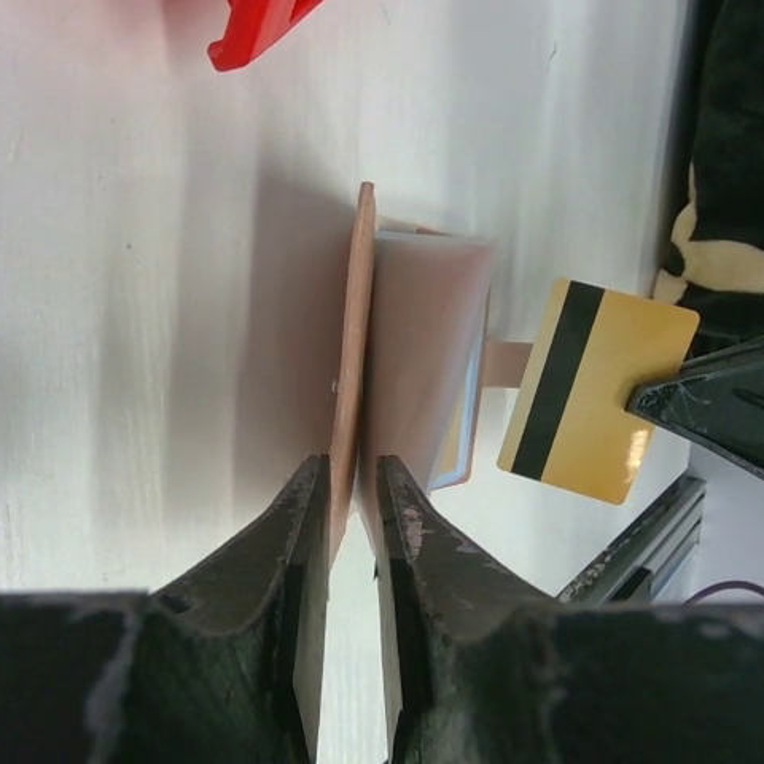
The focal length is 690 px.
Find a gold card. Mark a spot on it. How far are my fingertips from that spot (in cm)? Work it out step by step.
Where the fingertips would meet: pixel (352, 470), depth ≈ 14.9 cm
Gold card: pixel (615, 338), depth ≈ 26.3 cm
Ahead = object depth - fingertip depth = 26.3 - 14.9 = 11.4 cm
Right of the fingertips ≈ 9.9 cm
Down from the fingertips ≈ -3.6 cm
Straight-line distance = √(ahead² + right² + down²) = √(11.4² + 9.9² + (-3.6)²) = 15.5 cm
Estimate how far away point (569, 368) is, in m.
0.270
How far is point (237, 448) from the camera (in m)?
0.203
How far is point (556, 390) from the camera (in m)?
0.274
